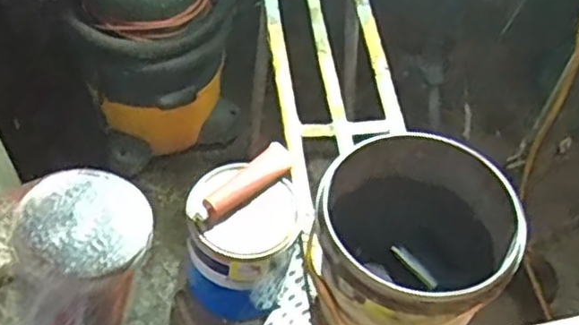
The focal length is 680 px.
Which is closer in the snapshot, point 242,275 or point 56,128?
point 242,275

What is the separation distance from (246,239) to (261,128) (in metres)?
0.861

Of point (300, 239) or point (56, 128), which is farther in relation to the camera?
point (56, 128)

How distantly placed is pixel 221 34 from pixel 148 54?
0.189 meters

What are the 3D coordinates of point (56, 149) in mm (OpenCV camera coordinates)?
(-652, -36, 1897)

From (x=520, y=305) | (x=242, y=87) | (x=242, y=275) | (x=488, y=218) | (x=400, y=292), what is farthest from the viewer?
(x=242, y=87)

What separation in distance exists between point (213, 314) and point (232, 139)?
78.5 cm

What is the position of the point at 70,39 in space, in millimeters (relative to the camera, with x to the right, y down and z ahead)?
(-556, -311, 1710)

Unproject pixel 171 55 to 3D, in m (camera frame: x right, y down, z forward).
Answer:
(-0.289, -0.261, 1.658)

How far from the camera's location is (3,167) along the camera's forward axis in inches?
60.84

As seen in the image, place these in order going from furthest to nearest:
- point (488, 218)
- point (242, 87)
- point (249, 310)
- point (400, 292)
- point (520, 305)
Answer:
point (242, 87)
point (520, 305)
point (249, 310)
point (488, 218)
point (400, 292)

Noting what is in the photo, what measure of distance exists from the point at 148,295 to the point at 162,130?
444 millimetres

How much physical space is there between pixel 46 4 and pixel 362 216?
3.688ft

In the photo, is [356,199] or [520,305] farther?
[520,305]

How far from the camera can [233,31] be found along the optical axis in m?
1.624

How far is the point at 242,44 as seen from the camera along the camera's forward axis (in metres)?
1.649

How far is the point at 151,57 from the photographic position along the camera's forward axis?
5.441 feet

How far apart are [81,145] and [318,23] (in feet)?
2.817

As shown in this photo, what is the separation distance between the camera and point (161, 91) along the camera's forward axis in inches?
67.90

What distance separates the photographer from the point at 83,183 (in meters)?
0.425

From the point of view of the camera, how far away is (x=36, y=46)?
5.698 feet

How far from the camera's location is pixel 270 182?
1.001 metres

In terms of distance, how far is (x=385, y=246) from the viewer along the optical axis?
0.937m
